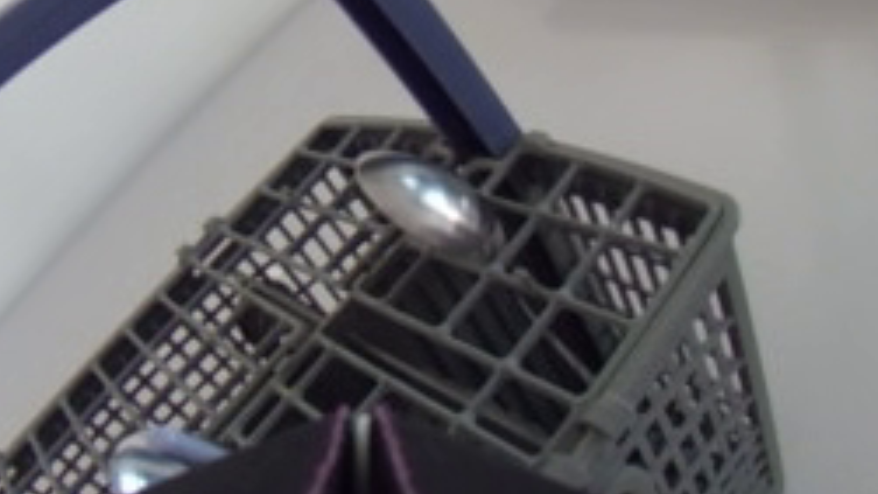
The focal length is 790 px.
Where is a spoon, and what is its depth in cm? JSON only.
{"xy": [418, 194], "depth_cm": 16.4}
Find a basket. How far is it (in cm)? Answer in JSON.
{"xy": [627, 390], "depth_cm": 12.8}
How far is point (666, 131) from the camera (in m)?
0.344
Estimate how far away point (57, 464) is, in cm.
20.4
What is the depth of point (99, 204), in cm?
65.9
